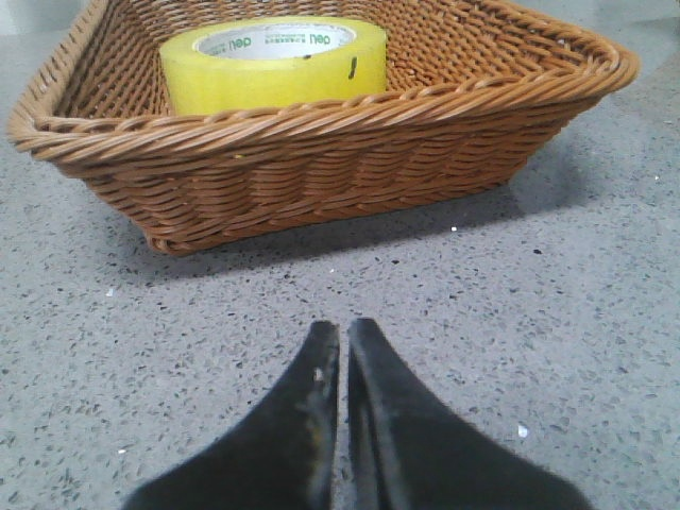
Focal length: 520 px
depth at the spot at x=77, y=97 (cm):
22.0
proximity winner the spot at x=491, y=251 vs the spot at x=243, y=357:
spot at x=243, y=357
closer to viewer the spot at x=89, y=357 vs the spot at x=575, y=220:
spot at x=89, y=357
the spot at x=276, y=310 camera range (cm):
19.3
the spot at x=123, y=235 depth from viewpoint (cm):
23.6
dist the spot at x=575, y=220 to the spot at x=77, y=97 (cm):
22.1
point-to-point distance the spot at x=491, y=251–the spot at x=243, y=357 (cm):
11.0
